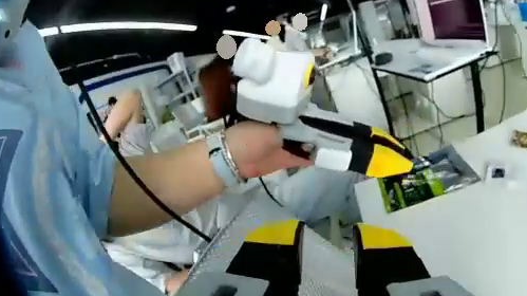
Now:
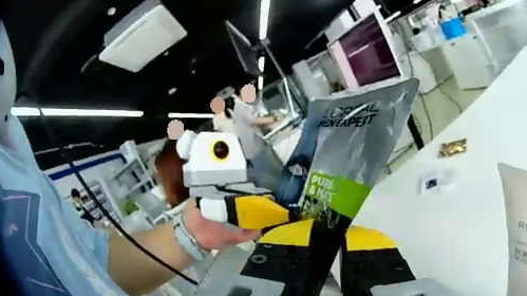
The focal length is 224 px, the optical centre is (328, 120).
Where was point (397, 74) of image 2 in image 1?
[482, 38]
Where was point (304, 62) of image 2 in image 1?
[371, 3]
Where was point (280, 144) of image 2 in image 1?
[333, 77]
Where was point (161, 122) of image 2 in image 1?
[214, 37]
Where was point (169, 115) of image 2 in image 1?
[223, 32]
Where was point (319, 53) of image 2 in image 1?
out of view
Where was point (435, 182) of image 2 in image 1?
[502, 172]
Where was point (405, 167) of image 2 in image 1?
[472, 142]
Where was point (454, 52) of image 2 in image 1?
out of view
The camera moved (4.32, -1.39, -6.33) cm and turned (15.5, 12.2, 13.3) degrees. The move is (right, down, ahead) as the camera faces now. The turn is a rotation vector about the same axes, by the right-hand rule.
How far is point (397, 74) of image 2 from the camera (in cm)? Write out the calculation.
In image 1: (482, 38)
Lens distortion: too large to triangulate
Depth by eye ≈ 65.9 cm
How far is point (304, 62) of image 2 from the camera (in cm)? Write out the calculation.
In image 1: (371, 3)
Lens distortion: too large to triangulate
Depth by eye ≈ 502.6 cm
